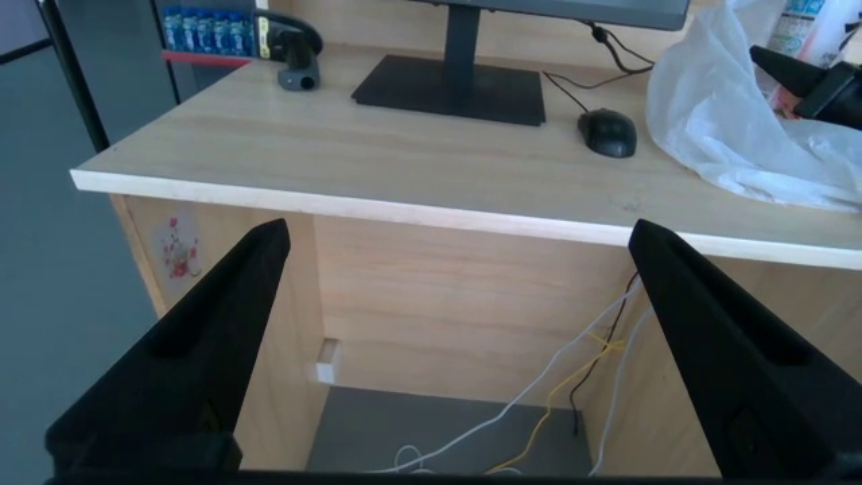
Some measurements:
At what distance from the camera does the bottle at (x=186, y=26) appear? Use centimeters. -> approx. 121.7 cm
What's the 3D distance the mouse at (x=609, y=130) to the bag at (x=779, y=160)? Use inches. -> approx. 5.9 in
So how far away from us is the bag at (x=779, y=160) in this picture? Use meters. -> approx. 0.396 m
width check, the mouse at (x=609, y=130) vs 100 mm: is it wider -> nope
